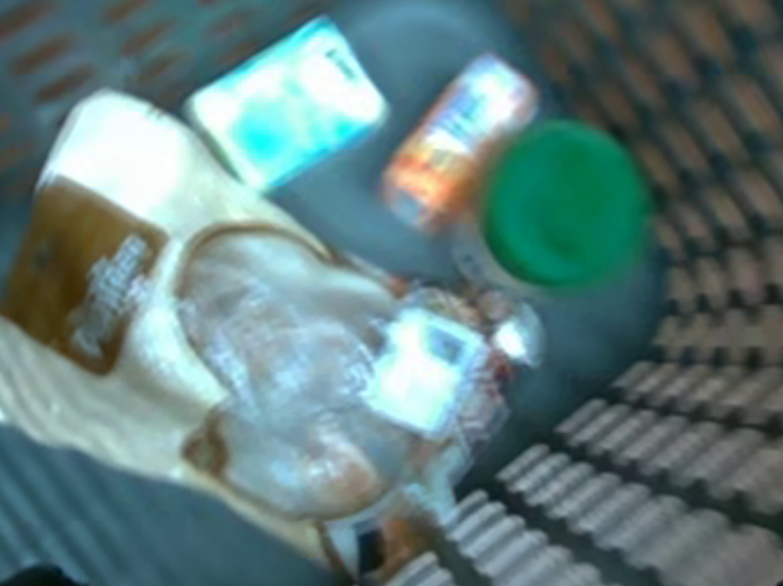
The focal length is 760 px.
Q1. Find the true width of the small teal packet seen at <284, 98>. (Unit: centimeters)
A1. I'd estimate 5 cm.

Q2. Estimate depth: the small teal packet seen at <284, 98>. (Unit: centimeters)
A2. It's 34 cm away.

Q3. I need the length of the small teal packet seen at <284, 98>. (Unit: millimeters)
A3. 76 mm or so.

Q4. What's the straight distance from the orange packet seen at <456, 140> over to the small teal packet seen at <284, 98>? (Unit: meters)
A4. I get 0.08 m.

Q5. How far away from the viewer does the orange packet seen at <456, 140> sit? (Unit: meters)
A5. The depth is 0.33 m.

